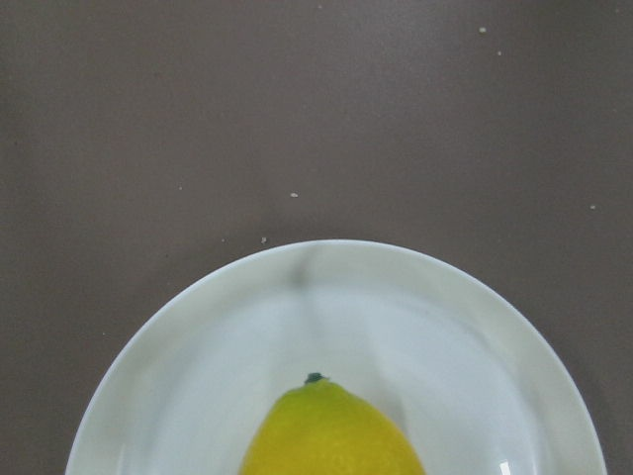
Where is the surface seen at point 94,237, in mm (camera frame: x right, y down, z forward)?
(-88, -1, 182)

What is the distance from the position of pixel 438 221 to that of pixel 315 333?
2.69 inches

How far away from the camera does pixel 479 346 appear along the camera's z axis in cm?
17.0

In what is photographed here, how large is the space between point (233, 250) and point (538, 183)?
0.13m

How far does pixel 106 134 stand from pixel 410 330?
145 millimetres

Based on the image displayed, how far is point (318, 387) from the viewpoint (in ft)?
0.49

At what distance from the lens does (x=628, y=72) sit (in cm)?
20.3

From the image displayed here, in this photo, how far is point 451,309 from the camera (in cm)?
17.1

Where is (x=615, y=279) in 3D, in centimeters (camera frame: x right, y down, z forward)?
(12.3, 1.6, 18.8)

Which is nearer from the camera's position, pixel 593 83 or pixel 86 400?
pixel 86 400

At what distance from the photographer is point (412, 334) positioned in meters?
0.17

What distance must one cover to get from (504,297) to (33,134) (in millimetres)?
202

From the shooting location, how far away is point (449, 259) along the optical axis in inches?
7.30

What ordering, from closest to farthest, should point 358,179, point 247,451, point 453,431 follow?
point 247,451
point 453,431
point 358,179

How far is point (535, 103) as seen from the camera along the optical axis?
0.653 ft

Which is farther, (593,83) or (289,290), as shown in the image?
(593,83)

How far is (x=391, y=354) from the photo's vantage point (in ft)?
0.56

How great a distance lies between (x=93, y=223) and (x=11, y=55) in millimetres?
82

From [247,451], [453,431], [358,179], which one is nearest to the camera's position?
[247,451]

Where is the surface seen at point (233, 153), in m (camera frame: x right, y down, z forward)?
(-0.034, -0.035, 0.190)

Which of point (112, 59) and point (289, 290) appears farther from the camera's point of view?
point (112, 59)

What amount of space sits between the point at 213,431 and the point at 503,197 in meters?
0.15

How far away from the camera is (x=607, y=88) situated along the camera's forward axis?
0.20 metres
